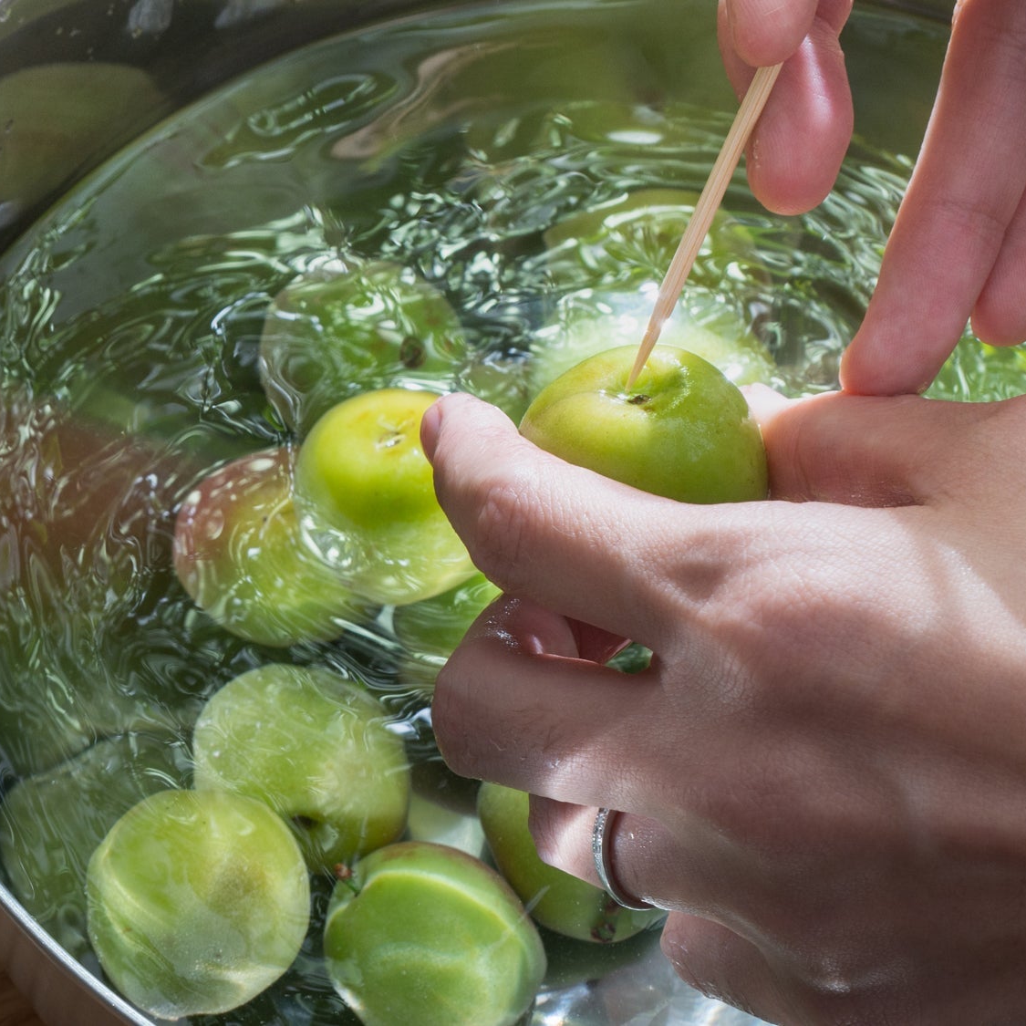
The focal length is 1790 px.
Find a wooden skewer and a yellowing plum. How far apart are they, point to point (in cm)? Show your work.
Wooden skewer: at (706, 211), depth ≈ 27.0 cm
Yellowing plum: at (653, 426), depth ≈ 28.0 cm
Difference across the image ≈ 3.3 cm
Depth difference = 28.0 − 27.0 = 1.0 cm
Straight-line distance = √(difference across the image² + depth difference²) = √(3.3² + 1.0²) = 3.4 cm
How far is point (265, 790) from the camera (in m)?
0.31
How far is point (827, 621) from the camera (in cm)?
22.3
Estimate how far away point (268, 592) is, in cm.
33.3
